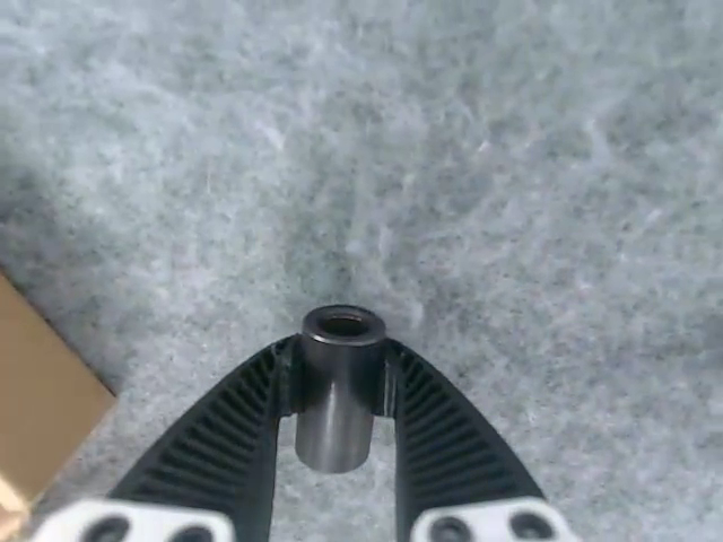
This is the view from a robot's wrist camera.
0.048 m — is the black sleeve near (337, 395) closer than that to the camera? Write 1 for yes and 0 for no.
0

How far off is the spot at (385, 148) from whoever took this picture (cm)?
about 11.4 cm

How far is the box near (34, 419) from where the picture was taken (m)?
about 0.115 m

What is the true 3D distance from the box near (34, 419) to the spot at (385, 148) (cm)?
about 9.9 cm

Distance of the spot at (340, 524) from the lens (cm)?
about 14.6 cm

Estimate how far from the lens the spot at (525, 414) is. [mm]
about 132 mm

